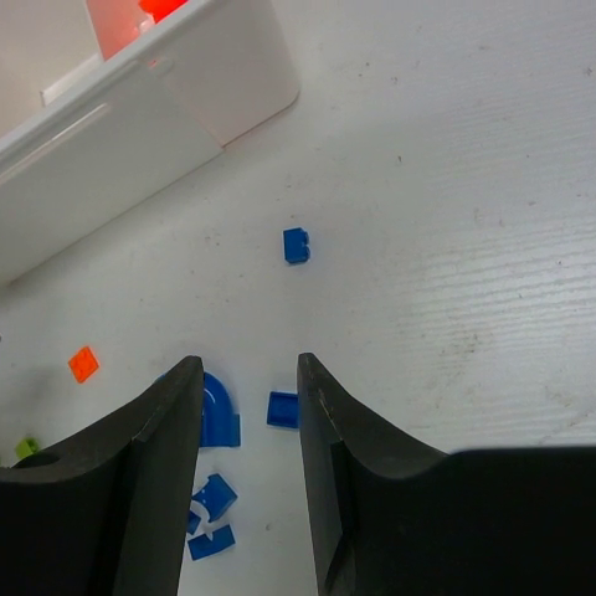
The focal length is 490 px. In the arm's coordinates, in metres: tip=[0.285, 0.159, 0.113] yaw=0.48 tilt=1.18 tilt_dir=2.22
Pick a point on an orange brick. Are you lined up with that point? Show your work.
Orange brick: pixel (83, 364)
Where the gripper would land, going straight down: (335, 390)
Error right in the image ≈ -0.154 m
Error up in the image ≈ 0.023 m
Image right, in the arm's axes = (cos(yaw), sin(yaw)) = (cos(0.48), sin(0.48)) = (0.887, 0.462)
Image up, in the arm's axes = (-sin(yaw), cos(yaw)) = (-0.462, 0.887)
Move = error right * image right + error up * image up = -0.154 * (0.887, 0.462) + 0.023 * (-0.462, 0.887) = (-0.147, -0.051) m
Target = tip + move = (0.285, 0.159) + (-0.147, -0.051) = (0.138, 0.108) m
Length of the move = sqrt((-0.147)^2 + (-0.051)^2) = 0.156 m
Lined up (within 0.02 m)? 0.156 >= 0.02, so no
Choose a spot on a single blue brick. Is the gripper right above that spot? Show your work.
Single blue brick: pixel (297, 246)
Where the gripper would land, going straight down: (335, 390)
Error right in the image ≈ -0.014 m
Error up in the image ≈ 0.071 m
Image right, in the arm's axes = (cos(yaw), sin(yaw)) = (cos(0.48), sin(0.48)) = (0.887, 0.462)
Image up, in the arm's axes = (-sin(yaw), cos(yaw)) = (-0.462, 0.887)
Move = error right * image right + error up * image up = -0.014 * (0.887, 0.462) + 0.071 * (-0.462, 0.887) = (-0.045, 0.057) m
Target = tip + move = (0.285, 0.159) + (-0.045, 0.057) = (0.240, 0.216) m
Length of the move = sqrt((-0.045)^2 + 0.057^2) = 0.073 m
Lined up (within 0.02 m)? 0.073 >= 0.02, so no
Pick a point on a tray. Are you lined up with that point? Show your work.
Tray: pixel (78, 160)
Where the gripper would land, going straight down: (335, 390)
Error right in the image ≈ -0.105 m
Error up in the image ≈ 0.111 m
Image right, in the arm's axes = (cos(yaw), sin(yaw)) = (cos(0.48), sin(0.48)) = (0.887, 0.462)
Image up, in the arm's axes = (-sin(yaw), cos(yaw)) = (-0.462, 0.887)
Move = error right * image right + error up * image up = -0.105 * (0.887, 0.462) + 0.111 * (-0.462, 0.887) = (-0.144, 0.050) m
Target = tip + move = (0.285, 0.159) + (-0.144, 0.050) = (0.141, 0.209) m
Length of the move = sqrt((-0.144)^2 + 0.050^2) = 0.152 m
Lined up (within 0.02 m)? 0.152 >= 0.02, so no
